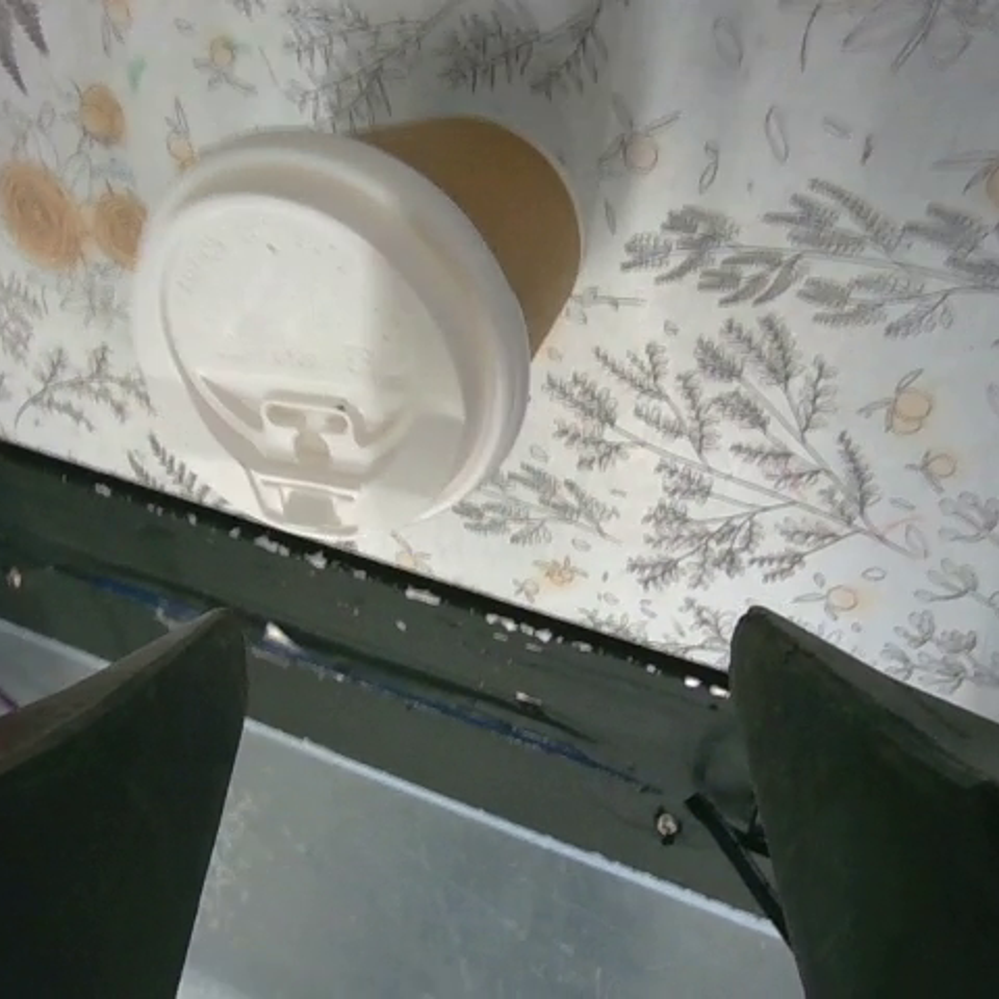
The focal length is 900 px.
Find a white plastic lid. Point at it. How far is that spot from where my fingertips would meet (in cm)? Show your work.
Where the fingertips would meet: pixel (486, 620), depth ≈ 14.9 cm
White plastic lid: pixel (331, 348), depth ≈ 18.0 cm
Forward = object depth - fingertip depth = 18.0 - 14.9 = 3.1 cm
Right of the fingertips ≈ -3.1 cm
Down from the fingertips ≈ -5.1 cm
Total distance = √(forward² + right² + down²) = √(3.1² + (-3.1)² + (-5.1)²) = 6.7 cm
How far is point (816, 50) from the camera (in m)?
0.208
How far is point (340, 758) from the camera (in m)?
0.443
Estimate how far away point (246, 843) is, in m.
0.532
